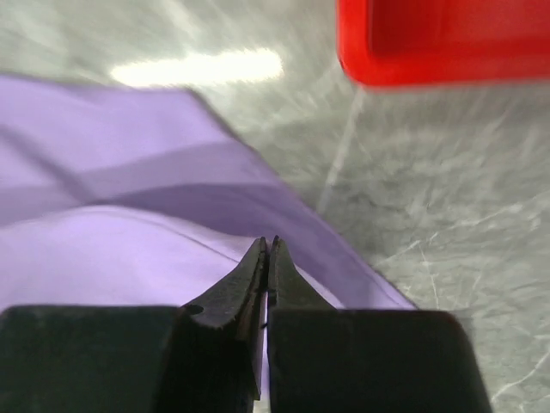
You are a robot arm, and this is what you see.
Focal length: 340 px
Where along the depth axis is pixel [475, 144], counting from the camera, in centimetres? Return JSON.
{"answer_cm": 23.8}
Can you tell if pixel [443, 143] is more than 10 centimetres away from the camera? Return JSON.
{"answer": true}
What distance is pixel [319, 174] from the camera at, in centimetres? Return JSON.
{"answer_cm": 26.4}
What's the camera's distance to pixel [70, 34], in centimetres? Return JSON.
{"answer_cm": 25.8}
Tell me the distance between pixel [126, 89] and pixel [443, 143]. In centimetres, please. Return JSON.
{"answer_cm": 24.5}
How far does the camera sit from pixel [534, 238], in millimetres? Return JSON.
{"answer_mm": 255}
